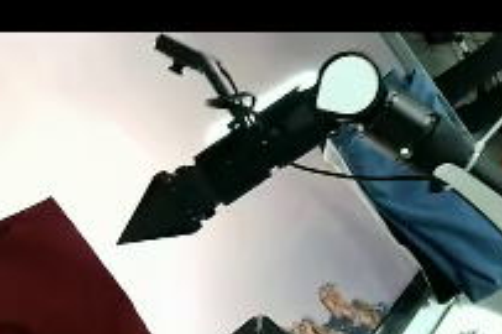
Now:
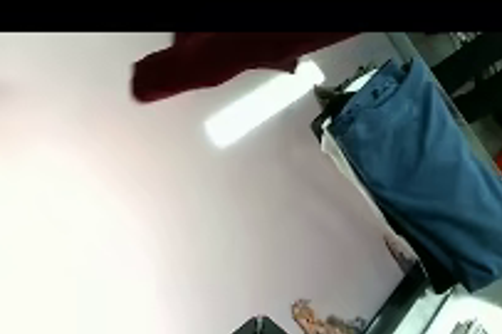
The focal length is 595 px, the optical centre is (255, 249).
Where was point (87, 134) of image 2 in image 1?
[92, 144]
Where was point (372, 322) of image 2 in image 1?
[374, 332]
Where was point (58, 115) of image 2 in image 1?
[63, 124]
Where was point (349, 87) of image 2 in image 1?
hidden
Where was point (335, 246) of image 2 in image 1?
[337, 255]
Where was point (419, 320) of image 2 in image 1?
[421, 330]
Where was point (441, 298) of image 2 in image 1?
[444, 307]
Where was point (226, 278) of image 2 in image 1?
[229, 287]
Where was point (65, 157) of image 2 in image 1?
[70, 166]
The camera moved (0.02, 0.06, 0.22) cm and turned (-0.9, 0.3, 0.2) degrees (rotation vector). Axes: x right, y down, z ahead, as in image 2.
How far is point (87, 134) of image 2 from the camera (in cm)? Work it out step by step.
Same point in image 1: (92, 144)
Lens distortion: small
With the camera's turn undone = (92, 144) rotated by (0.9, -0.3, -0.2) degrees = (88, 135)
Disparity in x = 88 - 87 = 1 px, too small to triangulate
Depth by eye ≈ 64.2 cm
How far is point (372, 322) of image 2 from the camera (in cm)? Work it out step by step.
Same point in image 1: (374, 332)
Lens distortion: small
With the camera's turn undone = (374, 332) rotated by (0.9, -0.3, -0.2) degrees = (371, 322)
Disparity in x = 371 - 372 = -1 px, too small to triangulate
Depth by eye ≈ 81.2 cm
